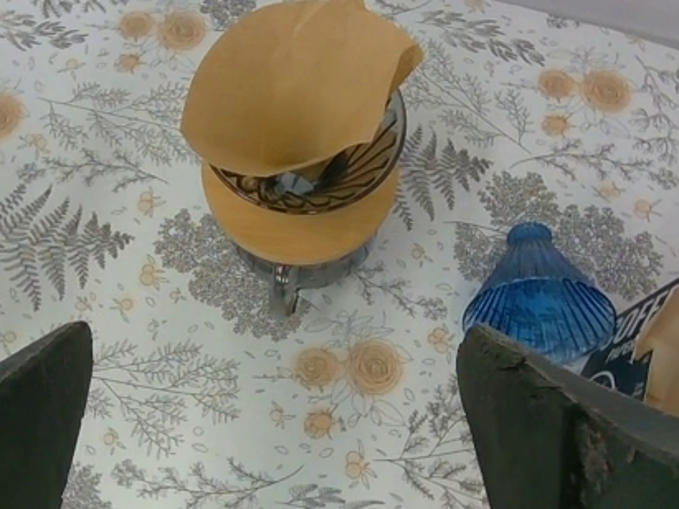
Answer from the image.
Please tell me the depth of the coffee dripper near column 318, row 184 as seen from the camera. I need it in cm. A rough figure will do. Spell it out. Thirty-six centimetres
